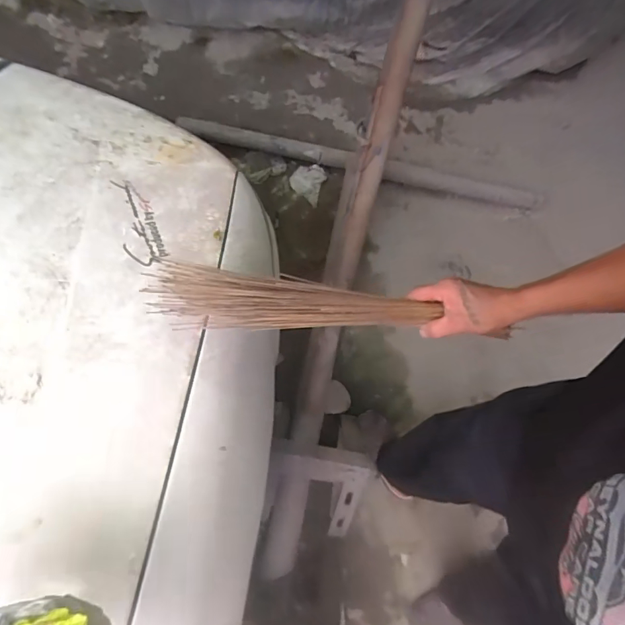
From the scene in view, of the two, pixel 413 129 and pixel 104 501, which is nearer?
pixel 104 501

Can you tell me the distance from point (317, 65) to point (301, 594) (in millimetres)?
1671

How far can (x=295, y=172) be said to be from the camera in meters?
1.562

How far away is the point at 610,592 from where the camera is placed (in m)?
0.224

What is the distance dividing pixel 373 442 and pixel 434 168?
3.073ft

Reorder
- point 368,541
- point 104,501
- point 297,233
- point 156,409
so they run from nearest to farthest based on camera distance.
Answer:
point 104,501, point 156,409, point 368,541, point 297,233

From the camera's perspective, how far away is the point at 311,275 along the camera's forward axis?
150.2cm

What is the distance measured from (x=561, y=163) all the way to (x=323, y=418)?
121.0 centimetres

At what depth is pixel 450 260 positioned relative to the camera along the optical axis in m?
1.547

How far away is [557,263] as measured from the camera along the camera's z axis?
1571mm

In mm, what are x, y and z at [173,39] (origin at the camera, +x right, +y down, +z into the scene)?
(-504, -989, 1689)

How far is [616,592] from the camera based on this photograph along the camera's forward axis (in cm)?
22.1

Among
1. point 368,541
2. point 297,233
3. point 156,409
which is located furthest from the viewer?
point 297,233

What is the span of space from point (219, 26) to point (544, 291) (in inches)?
65.41

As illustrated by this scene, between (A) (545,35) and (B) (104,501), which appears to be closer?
(B) (104,501)

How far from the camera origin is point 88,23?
1674 mm

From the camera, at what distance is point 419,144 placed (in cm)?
161.5

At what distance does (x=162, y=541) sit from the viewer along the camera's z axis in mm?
567

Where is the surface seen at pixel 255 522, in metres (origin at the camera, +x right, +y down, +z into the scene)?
(-0.084, 0.310, 0.667)

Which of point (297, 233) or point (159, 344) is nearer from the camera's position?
point (159, 344)

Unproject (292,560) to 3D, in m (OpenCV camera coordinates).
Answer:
(-0.049, 0.616, 1.121)

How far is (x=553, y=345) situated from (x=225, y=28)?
1548 millimetres

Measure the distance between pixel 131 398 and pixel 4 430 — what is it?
155 millimetres
